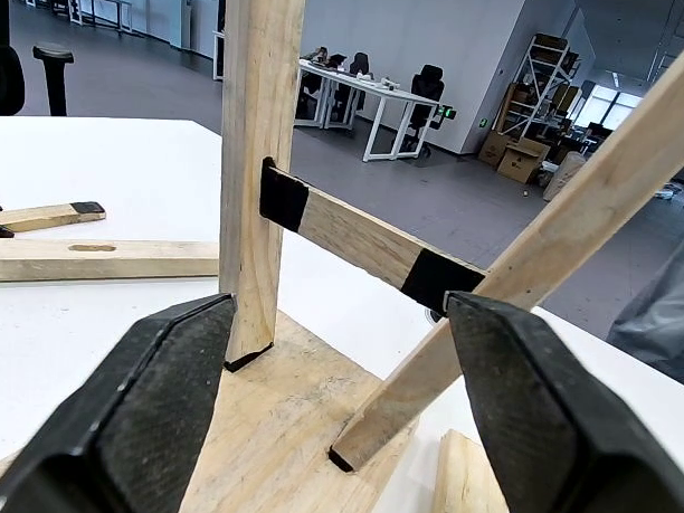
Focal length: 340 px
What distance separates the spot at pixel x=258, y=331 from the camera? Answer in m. Approx. 0.215 m
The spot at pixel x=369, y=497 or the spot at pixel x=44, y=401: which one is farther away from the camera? The spot at pixel x=44, y=401
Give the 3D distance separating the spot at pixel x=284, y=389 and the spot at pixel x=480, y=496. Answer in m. Approx. 0.126 m
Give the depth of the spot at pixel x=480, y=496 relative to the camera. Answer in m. Approx. 0.179 m
